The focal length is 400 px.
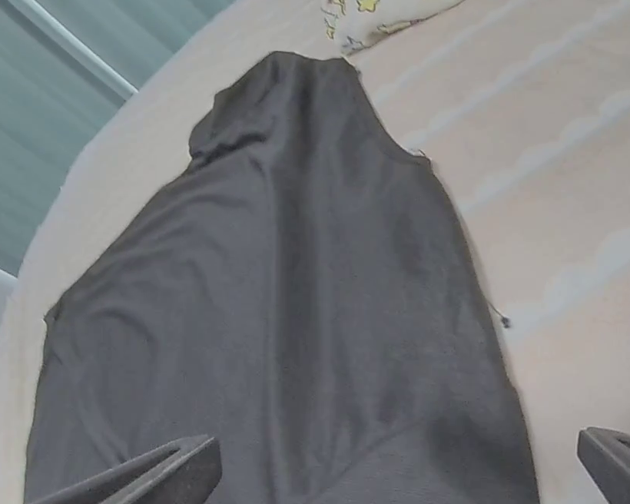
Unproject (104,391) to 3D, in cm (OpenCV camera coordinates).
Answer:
(-21.3, 13.7, 37.2)

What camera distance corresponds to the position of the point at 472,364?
0.533 feet

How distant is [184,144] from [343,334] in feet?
1.58

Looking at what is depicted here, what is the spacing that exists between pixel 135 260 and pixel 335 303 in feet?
1.09

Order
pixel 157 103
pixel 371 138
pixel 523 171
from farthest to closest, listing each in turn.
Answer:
pixel 157 103, pixel 371 138, pixel 523 171

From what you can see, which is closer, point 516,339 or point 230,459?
point 516,339

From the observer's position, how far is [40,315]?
720 mm

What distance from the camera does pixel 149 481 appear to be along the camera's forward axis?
71mm

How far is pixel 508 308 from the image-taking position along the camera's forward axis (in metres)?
0.17

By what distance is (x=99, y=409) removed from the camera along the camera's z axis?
36.3cm

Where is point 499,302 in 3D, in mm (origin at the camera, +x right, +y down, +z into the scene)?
(84, 24, 170)

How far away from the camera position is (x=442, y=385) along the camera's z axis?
167 millimetres

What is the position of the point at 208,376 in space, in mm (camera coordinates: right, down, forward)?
(-76, 86, 275)

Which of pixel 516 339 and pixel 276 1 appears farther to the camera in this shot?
pixel 276 1

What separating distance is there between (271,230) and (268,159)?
0.303ft

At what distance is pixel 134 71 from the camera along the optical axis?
5.285 feet

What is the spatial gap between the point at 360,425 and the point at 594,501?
0.11 meters

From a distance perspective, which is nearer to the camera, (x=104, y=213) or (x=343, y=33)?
(x=343, y=33)

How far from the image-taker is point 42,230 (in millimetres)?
1228

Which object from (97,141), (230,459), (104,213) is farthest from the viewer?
(97,141)

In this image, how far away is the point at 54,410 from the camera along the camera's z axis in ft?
1.45

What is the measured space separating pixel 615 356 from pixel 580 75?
0.574 ft

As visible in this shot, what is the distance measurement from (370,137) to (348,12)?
16.3cm
